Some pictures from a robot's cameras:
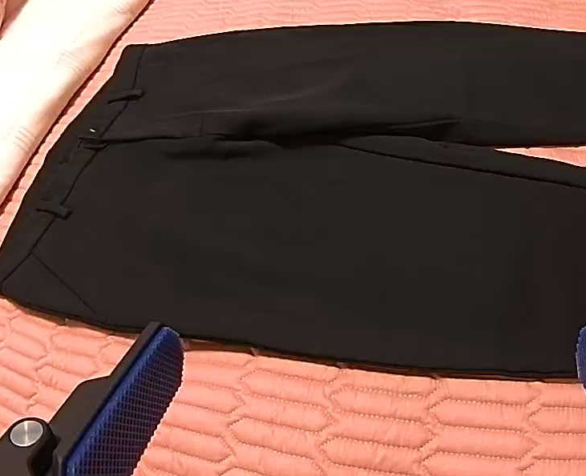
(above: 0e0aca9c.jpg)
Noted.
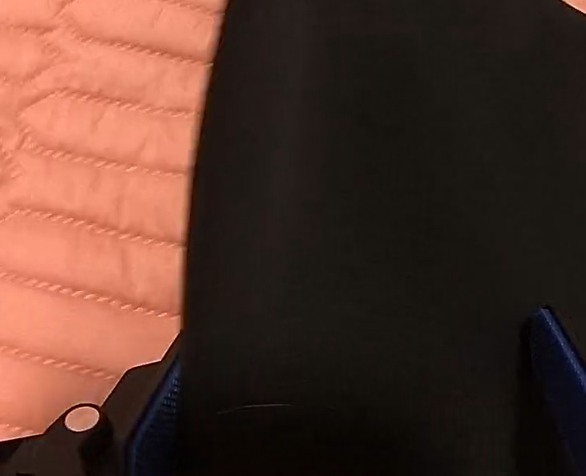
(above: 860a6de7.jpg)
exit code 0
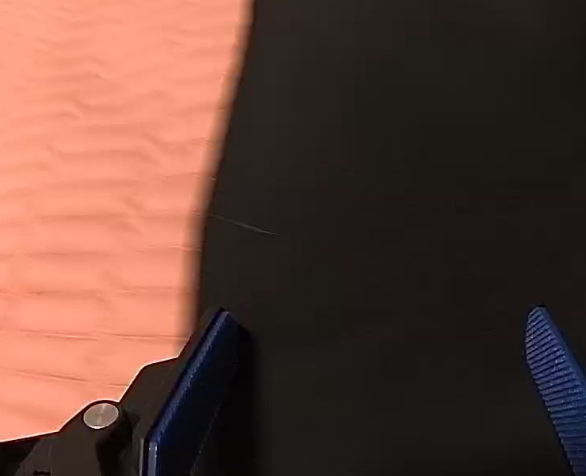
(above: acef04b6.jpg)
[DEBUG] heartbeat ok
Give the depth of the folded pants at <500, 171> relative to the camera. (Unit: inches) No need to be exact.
5 inches
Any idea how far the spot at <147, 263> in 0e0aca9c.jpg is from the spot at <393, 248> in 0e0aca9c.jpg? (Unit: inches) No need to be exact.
8 inches
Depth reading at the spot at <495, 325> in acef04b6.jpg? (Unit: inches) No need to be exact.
4 inches
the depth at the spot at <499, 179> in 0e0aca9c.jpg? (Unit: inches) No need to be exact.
16 inches
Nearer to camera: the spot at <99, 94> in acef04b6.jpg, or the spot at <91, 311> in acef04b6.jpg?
The spot at <91, 311> in acef04b6.jpg
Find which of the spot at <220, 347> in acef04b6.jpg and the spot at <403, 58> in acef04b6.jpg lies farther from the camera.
The spot at <403, 58> in acef04b6.jpg
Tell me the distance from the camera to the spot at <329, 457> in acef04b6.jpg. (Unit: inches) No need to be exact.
4 inches
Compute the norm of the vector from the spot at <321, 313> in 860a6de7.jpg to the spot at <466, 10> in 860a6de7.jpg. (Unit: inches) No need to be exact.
5 inches
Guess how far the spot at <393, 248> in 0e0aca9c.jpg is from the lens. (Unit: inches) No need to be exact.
16 inches
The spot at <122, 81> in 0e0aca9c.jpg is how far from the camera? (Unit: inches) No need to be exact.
25 inches
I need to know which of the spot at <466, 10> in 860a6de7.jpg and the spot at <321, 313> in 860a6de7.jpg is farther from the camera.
The spot at <466, 10> in 860a6de7.jpg
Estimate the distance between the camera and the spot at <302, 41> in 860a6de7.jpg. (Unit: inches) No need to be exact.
6 inches
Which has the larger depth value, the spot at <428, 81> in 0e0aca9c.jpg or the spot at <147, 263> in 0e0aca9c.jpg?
The spot at <428, 81> in 0e0aca9c.jpg
